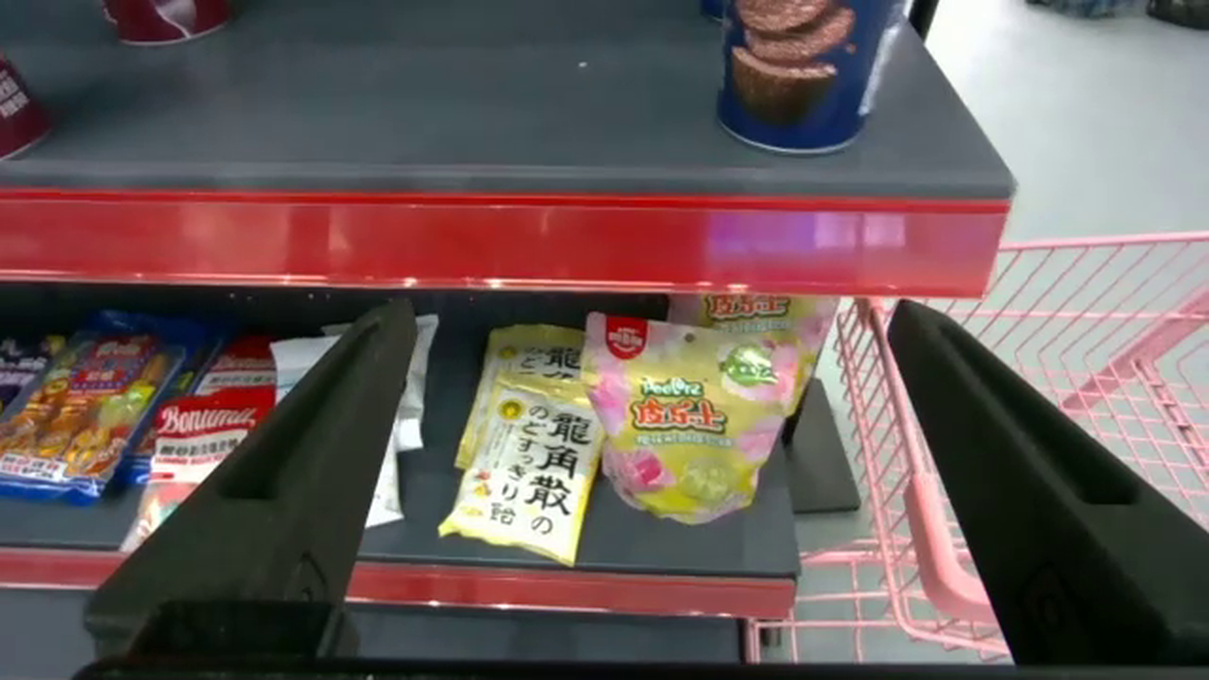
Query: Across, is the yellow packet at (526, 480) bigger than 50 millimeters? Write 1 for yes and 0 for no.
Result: 1
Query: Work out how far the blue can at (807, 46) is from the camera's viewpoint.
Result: 0.227 meters
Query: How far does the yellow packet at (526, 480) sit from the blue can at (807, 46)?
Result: 0.465 meters
